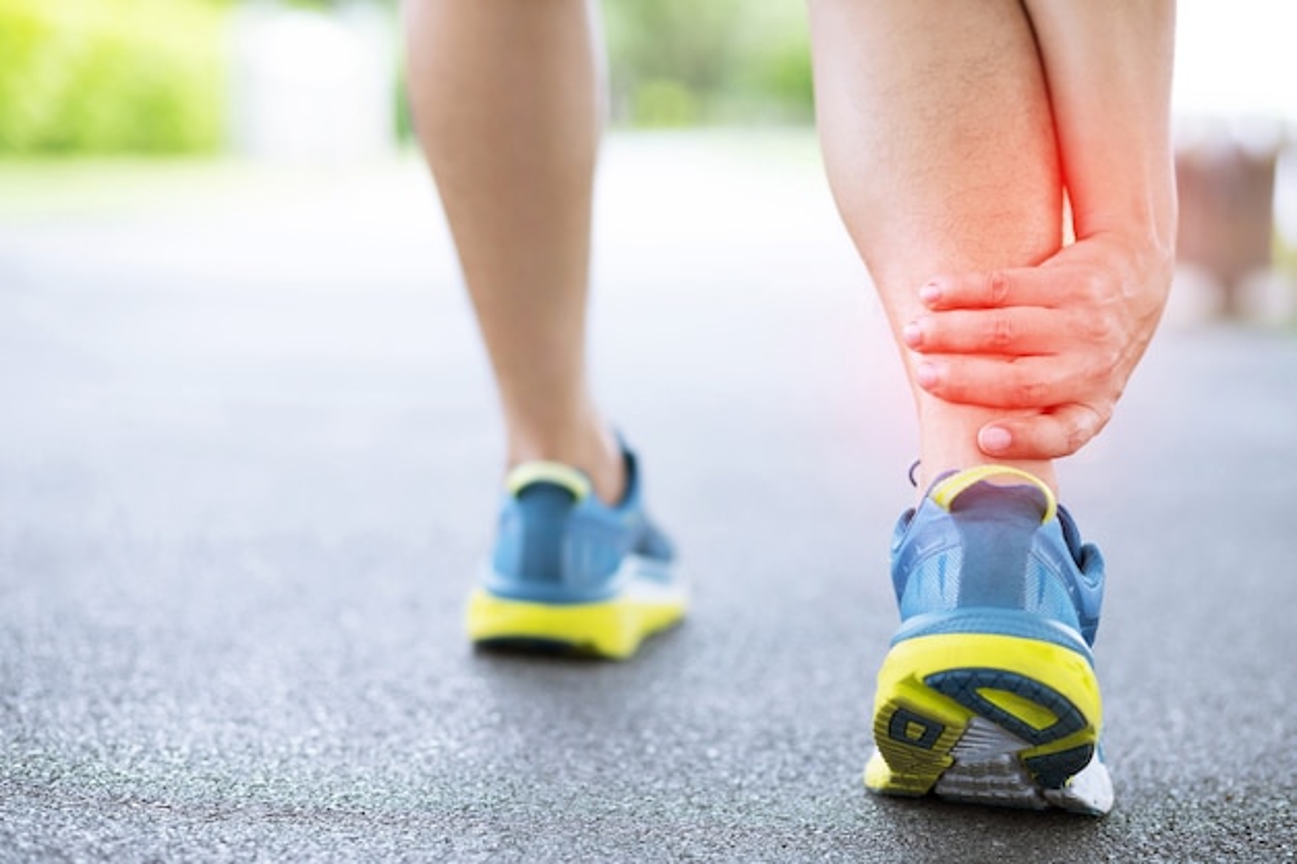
**Does a 6 centimeters opening suffice to grasp the shoe sole at [989, 724] across its width?**
No

**Does a 4.9 centimeters opening suffice to grasp the blue running shoe at [993, 653] across its width?**
No

**Measure longest side of the shoe heel tab at [987, 473]. I need it in cm.**
4.9

**What's the length of the vector from the shoe heel tab at [987, 473] to the shoe sole at [989, 724]? I need it in cm.**
10.6

**distance camera the shoe sole at [989, 724]
I need it in cm.**
101.5

